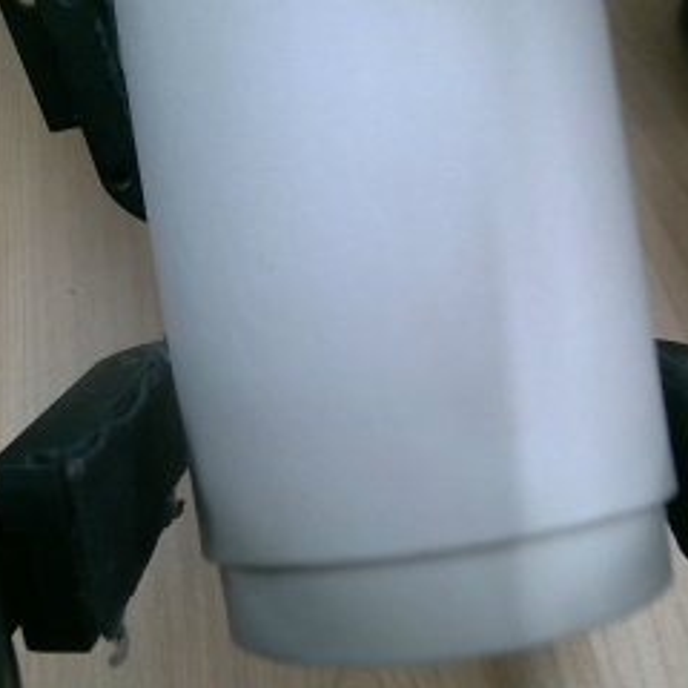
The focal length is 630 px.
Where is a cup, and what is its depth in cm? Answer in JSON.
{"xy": [397, 288], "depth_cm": 6.6}
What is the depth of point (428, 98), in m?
0.065
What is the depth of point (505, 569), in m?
0.067
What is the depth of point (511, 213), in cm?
6.7
